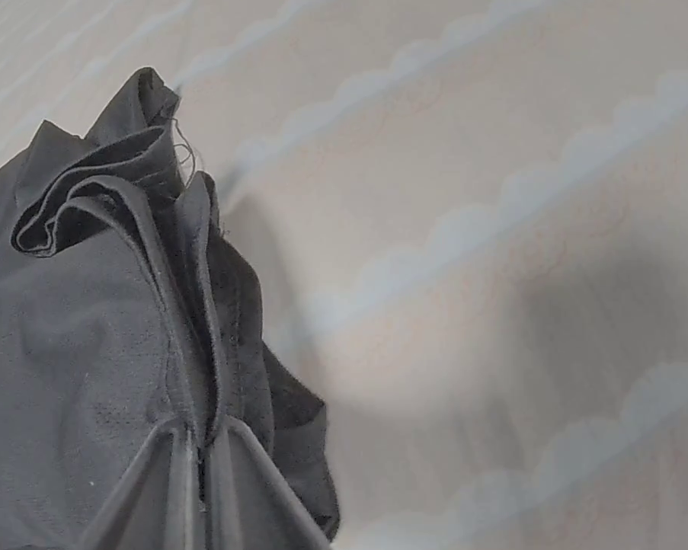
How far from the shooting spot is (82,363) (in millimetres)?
124

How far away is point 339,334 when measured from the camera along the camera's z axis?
0.442 feet

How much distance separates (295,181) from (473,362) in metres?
0.091

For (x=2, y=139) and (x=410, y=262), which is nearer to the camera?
(x=410, y=262)

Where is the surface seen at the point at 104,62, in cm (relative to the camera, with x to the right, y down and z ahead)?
(-15.6, -14.7, 21.3)

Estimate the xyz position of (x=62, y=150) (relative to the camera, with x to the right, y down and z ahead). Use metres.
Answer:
(-0.136, -0.061, 0.155)

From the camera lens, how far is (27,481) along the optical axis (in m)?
0.113

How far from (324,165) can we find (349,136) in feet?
0.053

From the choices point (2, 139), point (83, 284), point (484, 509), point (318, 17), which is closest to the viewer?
point (484, 509)

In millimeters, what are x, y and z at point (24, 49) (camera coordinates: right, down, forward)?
(-298, -223, 259)

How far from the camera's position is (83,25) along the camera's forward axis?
0.241m

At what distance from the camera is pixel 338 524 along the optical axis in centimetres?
11.4

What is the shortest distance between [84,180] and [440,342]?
13.4 centimetres

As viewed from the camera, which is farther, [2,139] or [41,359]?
[2,139]

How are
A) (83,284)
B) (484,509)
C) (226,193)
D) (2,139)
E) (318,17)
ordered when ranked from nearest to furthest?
1. (484,509)
2. (83,284)
3. (226,193)
4. (318,17)
5. (2,139)

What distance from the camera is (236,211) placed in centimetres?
15.6

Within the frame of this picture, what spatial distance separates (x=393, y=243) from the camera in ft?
0.464

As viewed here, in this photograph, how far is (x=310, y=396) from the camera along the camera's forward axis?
0.127 meters

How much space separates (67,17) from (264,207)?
31.7 cm

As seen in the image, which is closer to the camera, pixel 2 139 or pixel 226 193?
pixel 226 193

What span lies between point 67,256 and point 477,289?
15.7 cm

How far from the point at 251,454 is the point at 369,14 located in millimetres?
195

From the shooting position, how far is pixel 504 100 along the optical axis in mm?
151
